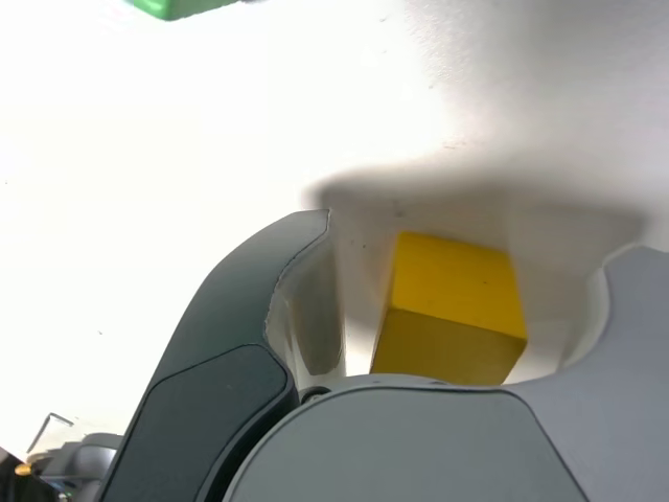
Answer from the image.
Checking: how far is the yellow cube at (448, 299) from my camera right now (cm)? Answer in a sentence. I'd estimate 12.1 centimeters.
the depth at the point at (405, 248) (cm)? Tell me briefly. Depth: 13.8 centimeters.
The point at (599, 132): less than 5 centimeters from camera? No
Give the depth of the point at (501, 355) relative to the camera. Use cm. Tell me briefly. Around 11.7 centimeters.
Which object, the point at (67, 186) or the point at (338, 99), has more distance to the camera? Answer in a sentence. It would be the point at (67, 186).
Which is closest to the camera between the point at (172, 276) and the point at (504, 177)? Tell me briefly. the point at (504, 177)
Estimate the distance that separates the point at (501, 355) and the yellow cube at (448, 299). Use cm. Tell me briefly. Around 2.1 centimeters, point to point.
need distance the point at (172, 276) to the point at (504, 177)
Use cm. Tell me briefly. Around 14.6 centimeters, point to point.
